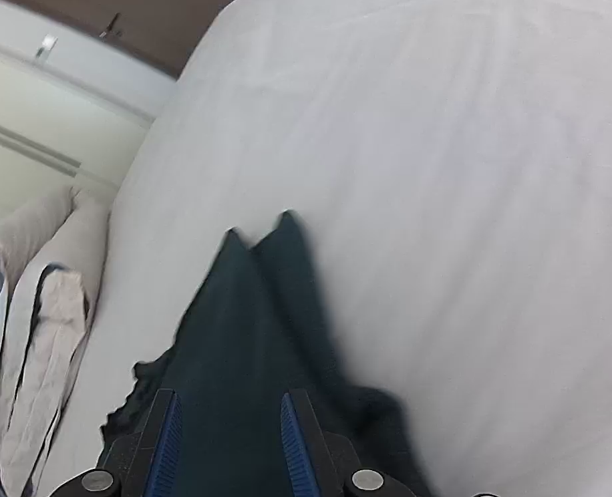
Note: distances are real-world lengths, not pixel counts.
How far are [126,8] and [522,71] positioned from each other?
8.822 ft

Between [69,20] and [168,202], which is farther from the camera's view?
[69,20]

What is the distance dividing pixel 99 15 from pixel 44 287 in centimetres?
223.8

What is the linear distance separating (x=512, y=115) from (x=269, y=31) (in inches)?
19.05

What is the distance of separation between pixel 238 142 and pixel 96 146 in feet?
6.153

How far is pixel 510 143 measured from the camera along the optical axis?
0.163 m

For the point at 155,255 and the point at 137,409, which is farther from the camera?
the point at 155,255

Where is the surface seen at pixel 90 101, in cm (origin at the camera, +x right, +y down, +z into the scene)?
(-107.5, -80.4, 186.5)

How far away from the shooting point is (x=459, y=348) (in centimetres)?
14.4

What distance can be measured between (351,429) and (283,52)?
43.2 centimetres

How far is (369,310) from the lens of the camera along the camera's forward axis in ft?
0.622

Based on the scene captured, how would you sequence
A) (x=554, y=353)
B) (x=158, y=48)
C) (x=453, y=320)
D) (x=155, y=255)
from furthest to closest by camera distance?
(x=158, y=48)
(x=155, y=255)
(x=453, y=320)
(x=554, y=353)

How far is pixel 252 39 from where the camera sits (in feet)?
2.044

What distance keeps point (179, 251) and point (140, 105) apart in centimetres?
204.1

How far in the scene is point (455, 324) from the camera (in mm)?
150

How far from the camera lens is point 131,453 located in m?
0.077

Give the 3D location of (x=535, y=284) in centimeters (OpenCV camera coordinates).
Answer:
(8.2, 1.0, 13.0)

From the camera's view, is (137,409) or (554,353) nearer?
(554,353)

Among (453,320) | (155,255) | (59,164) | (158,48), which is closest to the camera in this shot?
(453,320)

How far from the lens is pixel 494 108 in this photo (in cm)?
17.7

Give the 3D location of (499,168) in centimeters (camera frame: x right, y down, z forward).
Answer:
(8.4, -3.6, 16.3)

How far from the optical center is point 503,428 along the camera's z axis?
0.115 meters

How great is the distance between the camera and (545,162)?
145 mm
